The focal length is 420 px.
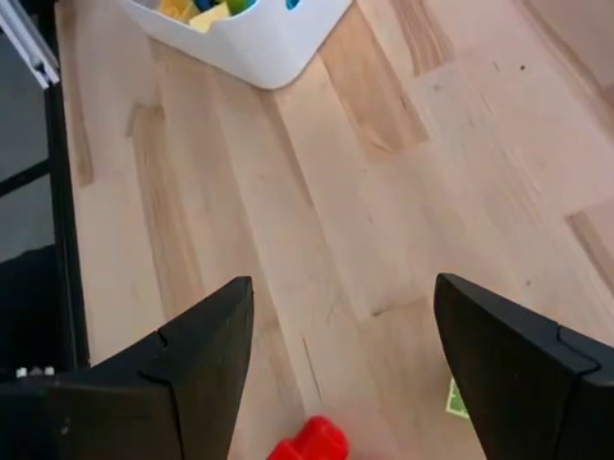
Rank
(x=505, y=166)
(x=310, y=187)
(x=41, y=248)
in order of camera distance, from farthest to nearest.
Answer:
(x=41, y=248) → (x=310, y=187) → (x=505, y=166)

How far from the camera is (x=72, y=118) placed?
1.234 feet

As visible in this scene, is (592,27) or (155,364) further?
(592,27)

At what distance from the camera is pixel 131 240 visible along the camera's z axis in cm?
31.5

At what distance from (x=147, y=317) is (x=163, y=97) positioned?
7.19 inches

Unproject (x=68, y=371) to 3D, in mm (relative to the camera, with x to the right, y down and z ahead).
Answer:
(-167, 99, 293)

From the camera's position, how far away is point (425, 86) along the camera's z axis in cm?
28.2

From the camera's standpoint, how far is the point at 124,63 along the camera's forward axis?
0.378 metres

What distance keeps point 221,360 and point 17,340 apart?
327mm

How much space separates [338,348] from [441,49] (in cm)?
21.4

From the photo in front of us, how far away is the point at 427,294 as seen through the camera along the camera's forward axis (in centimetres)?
24.1

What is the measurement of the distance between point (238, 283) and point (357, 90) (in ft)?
0.761

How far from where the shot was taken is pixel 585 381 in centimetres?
5.8

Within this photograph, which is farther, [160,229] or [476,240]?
[160,229]

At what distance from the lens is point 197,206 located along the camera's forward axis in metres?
0.307

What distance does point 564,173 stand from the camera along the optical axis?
0.238 m

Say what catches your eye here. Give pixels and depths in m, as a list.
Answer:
- red block (310, 440): 0.213 m

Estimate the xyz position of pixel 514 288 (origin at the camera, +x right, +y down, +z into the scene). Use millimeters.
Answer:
(115, 32, 228)
